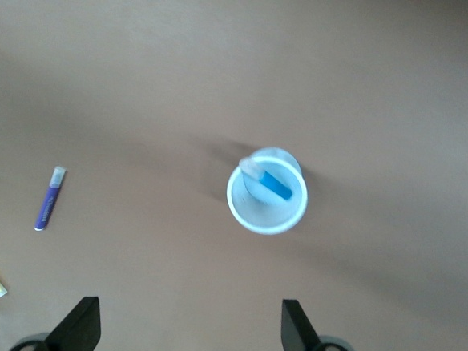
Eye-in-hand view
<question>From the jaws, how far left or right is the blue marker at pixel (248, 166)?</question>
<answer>0.050 metres to the right</answer>
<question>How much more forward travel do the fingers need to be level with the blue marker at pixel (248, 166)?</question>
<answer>0.183 metres</answer>
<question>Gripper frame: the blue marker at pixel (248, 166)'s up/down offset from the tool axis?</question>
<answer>0.069 metres up</answer>
